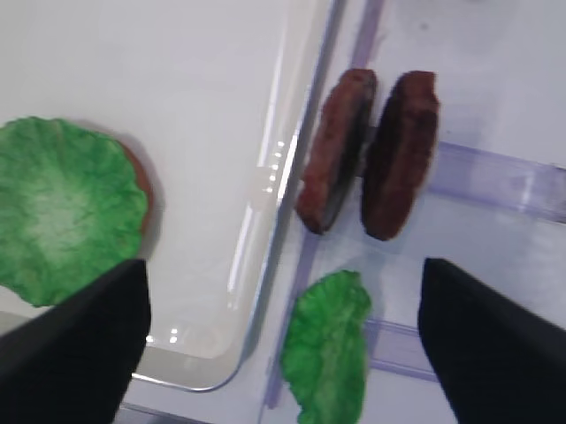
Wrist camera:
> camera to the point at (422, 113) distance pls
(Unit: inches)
Roughly 7.4 inches.
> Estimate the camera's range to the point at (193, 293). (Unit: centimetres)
Maybe 30.3 centimetres.
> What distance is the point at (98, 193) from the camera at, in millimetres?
274 millimetres from the camera.
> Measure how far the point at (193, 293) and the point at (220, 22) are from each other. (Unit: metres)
Roughly 0.183 metres in a straight line.
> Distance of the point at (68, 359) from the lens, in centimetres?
About 8.0 centimetres from the camera.
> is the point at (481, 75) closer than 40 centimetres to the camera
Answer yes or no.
Yes.
